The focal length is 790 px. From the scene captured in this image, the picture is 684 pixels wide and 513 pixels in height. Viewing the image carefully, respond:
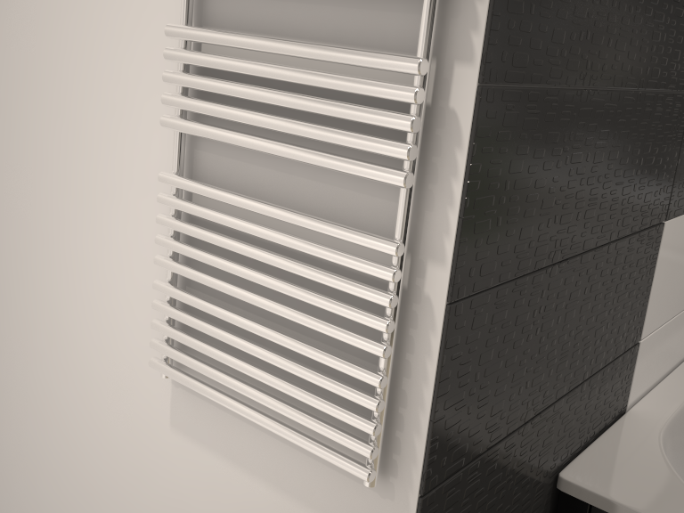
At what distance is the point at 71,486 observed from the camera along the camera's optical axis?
1670 millimetres

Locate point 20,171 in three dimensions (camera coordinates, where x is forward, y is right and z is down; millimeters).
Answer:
(1620, -651, -173)

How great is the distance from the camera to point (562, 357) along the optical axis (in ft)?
4.56

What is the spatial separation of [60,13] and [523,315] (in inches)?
39.0

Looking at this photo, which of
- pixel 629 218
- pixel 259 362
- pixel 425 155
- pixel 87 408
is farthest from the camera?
pixel 87 408

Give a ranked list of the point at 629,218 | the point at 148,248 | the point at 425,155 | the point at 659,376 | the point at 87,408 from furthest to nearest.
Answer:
the point at 659,376, the point at 87,408, the point at 629,218, the point at 148,248, the point at 425,155

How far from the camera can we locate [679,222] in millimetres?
1776

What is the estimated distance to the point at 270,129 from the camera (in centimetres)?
110

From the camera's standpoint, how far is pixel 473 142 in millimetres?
954

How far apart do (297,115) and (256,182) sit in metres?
0.13

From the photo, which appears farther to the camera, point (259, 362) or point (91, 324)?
point (91, 324)

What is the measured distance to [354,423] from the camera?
3.54ft

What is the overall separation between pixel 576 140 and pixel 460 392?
0.43 meters

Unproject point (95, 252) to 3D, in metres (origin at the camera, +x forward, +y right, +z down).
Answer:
(1.49, -0.46, -0.01)

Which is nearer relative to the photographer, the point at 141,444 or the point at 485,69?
the point at 485,69

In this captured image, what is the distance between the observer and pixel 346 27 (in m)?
1.04

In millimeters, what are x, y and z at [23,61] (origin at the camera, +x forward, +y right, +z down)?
(1553, -621, -380)

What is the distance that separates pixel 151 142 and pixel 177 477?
23.4 inches

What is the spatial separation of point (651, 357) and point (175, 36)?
1339 millimetres

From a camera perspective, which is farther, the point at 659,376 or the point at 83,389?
the point at 659,376

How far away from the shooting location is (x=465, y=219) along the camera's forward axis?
986 millimetres

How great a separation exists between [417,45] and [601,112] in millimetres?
423

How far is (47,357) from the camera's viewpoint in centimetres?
166
